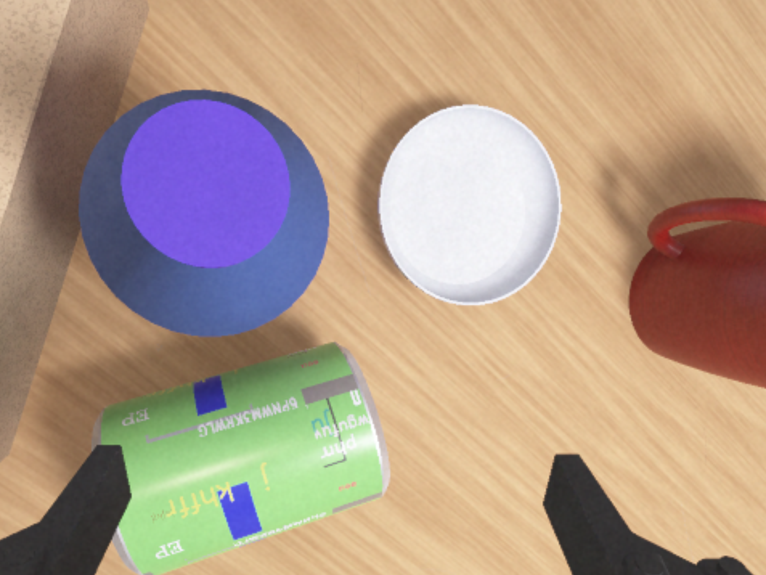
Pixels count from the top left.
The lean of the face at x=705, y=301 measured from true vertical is 3 degrees.
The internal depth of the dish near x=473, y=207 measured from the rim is 17 mm.
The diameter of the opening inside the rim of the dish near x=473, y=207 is 95 mm.
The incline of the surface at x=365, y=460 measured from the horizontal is 10 degrees.
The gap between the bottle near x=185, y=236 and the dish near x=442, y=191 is 46 mm.
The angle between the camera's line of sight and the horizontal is 73 degrees.
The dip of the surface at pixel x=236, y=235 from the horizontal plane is 0 degrees.
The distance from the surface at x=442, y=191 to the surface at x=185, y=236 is 212 mm.
